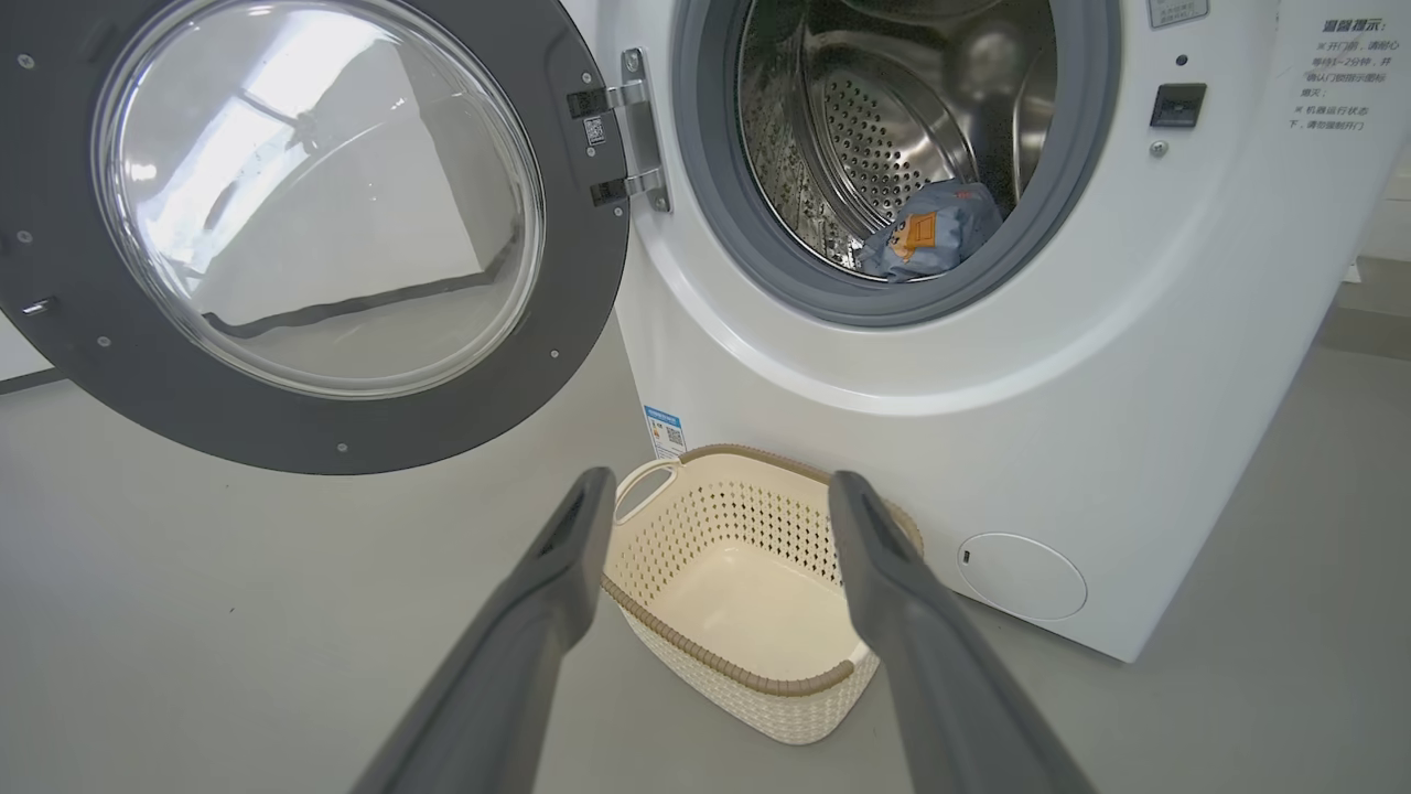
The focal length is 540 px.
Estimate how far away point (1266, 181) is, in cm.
24.6
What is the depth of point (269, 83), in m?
0.327
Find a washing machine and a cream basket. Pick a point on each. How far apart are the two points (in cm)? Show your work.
Washing machine: at (1103, 364), depth ~ 33.5 cm
Cream basket: at (732, 591), depth ~ 59.2 cm
Gap across the image ~ 32.3 cm
Depth gap = 59.2 - 33.5 = 25.7 cm
Distance = sqrt(gap across the image**2 + depth gap**2) = sqrt(32.3**2 + 25.7**2) = 41.3 cm
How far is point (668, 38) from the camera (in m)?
0.420
